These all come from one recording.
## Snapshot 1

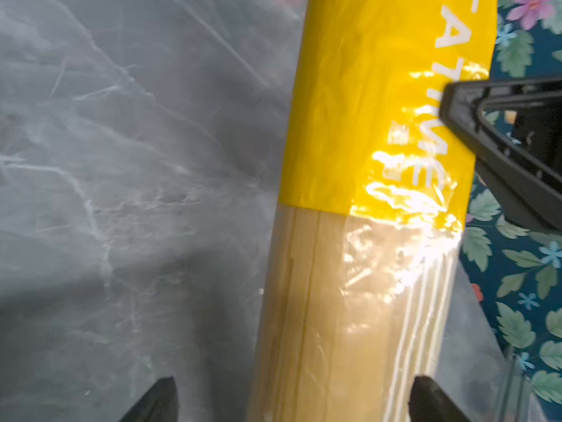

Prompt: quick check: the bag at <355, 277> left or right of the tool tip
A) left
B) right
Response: B)

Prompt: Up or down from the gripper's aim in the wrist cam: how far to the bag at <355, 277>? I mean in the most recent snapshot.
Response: 11 mm up

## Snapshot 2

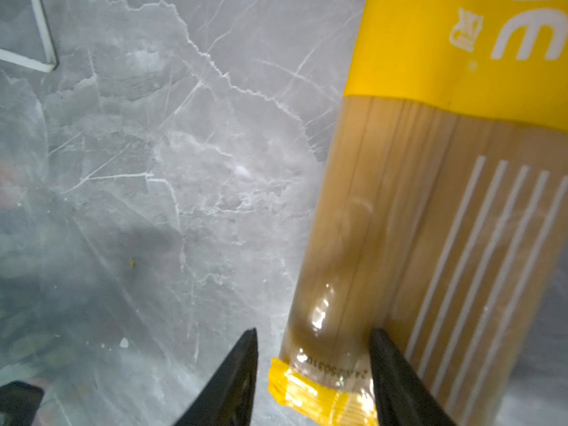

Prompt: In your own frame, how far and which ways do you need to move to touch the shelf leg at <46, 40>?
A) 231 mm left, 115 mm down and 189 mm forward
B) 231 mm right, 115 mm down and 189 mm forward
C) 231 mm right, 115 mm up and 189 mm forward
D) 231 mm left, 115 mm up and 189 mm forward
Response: D)

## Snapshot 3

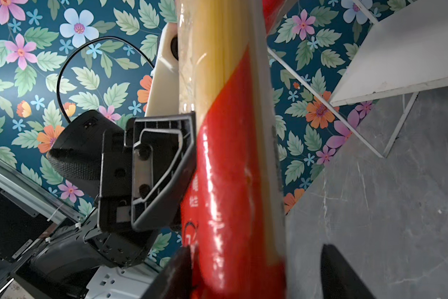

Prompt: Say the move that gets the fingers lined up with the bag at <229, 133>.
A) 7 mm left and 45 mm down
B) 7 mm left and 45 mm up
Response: B)

